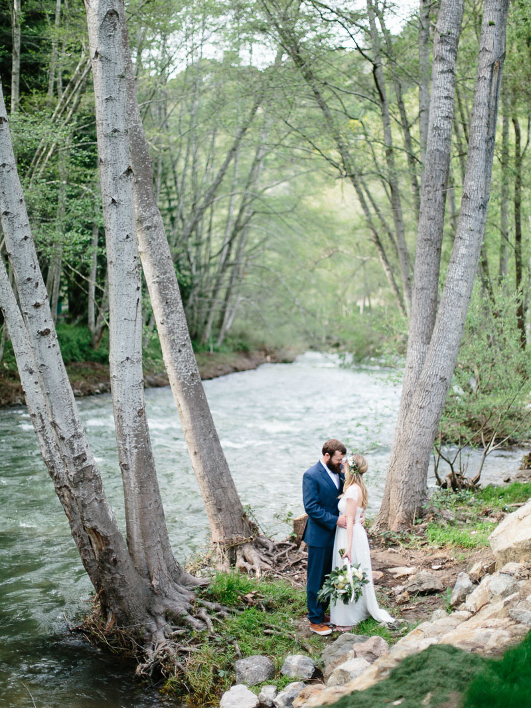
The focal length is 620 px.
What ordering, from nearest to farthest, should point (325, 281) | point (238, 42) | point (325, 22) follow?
point (325, 22), point (238, 42), point (325, 281)

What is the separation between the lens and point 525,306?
12492 mm

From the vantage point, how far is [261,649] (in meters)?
5.14

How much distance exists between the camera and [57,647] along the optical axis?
5547mm

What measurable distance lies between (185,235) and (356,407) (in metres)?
10.3

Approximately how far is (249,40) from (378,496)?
8602mm

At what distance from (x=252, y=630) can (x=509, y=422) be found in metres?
6.35

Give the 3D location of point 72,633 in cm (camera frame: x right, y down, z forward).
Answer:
(-179, 259, 579)

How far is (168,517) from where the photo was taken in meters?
9.40

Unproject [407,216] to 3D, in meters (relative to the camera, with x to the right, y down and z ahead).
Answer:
(4.51, -4.37, 19.83)

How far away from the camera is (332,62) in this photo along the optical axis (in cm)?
1159

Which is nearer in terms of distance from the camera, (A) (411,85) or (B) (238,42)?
(A) (411,85)

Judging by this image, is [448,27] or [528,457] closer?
[448,27]

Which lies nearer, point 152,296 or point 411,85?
point 152,296

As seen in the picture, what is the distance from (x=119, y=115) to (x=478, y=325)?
277 inches

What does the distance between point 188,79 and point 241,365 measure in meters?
14.7

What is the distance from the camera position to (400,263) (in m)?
11.0

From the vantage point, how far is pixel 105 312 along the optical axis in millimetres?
18375

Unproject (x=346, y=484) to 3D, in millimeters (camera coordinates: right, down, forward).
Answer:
(714, 1142, 5477)

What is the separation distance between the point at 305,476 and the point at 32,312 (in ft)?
8.81

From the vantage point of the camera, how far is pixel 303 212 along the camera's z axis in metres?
27.4

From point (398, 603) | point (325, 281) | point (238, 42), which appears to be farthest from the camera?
point (325, 281)

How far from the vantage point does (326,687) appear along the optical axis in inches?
165
